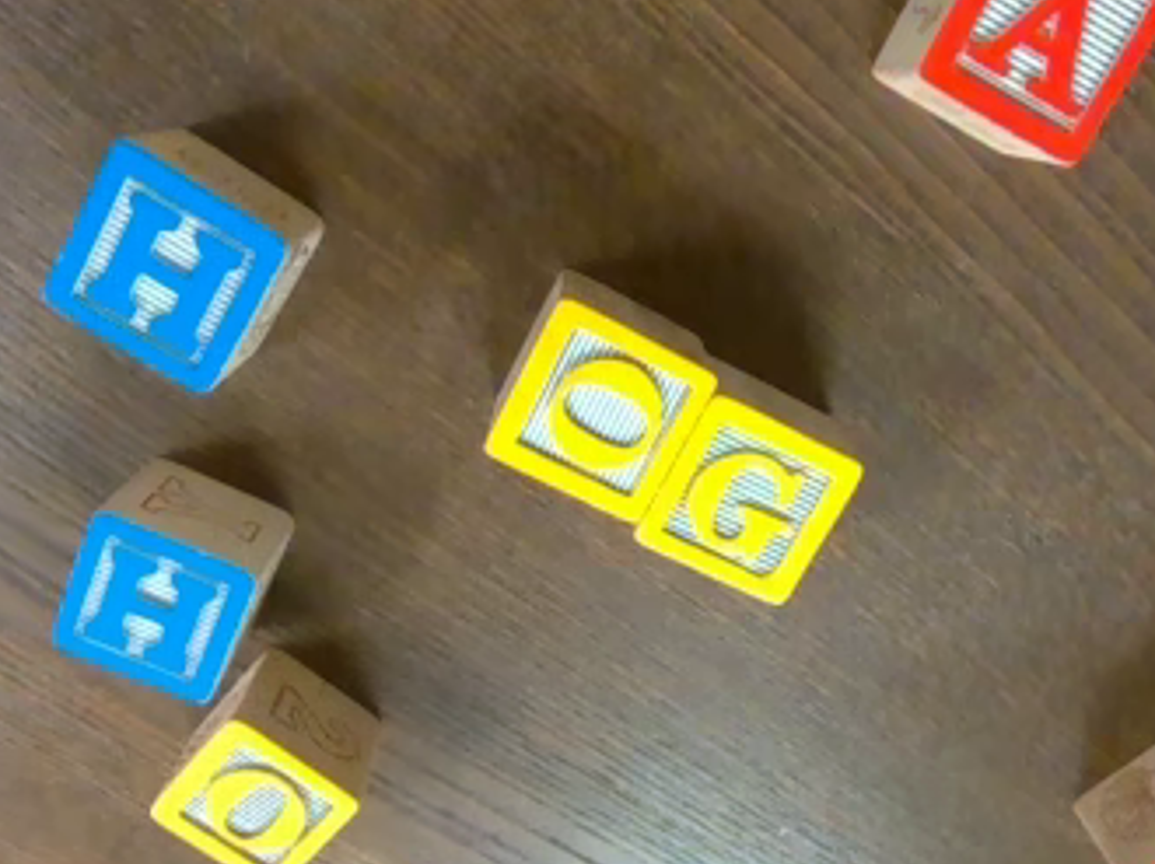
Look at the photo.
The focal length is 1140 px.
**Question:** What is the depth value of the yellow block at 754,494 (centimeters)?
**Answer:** roughly 20.0 centimeters

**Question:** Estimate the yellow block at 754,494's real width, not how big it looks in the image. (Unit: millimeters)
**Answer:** roughly 31 millimeters

